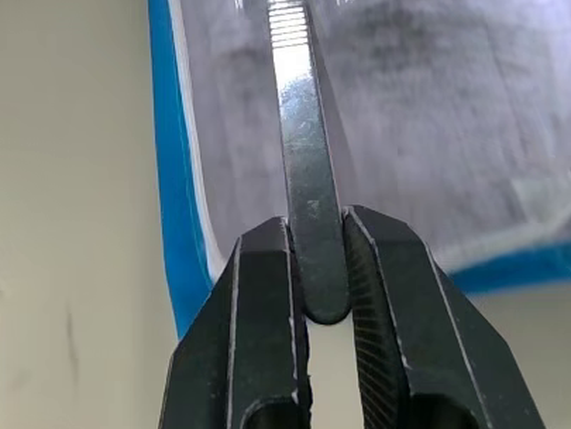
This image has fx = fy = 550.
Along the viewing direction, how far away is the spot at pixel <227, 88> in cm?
12.0 centimeters.

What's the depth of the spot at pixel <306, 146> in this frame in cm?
10.4 centimeters.

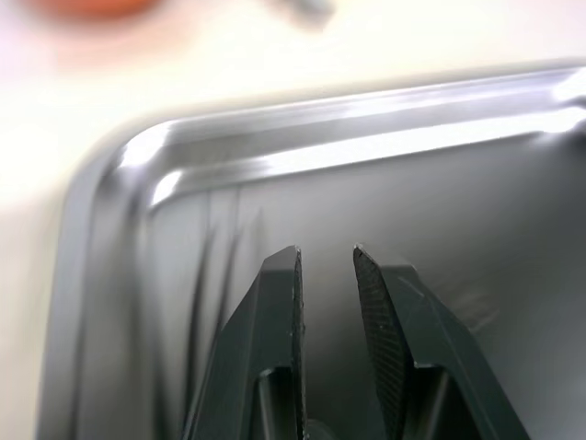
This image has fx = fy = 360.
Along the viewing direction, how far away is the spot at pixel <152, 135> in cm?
17.6 centimeters.

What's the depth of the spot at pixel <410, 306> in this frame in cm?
6.9 centimeters.

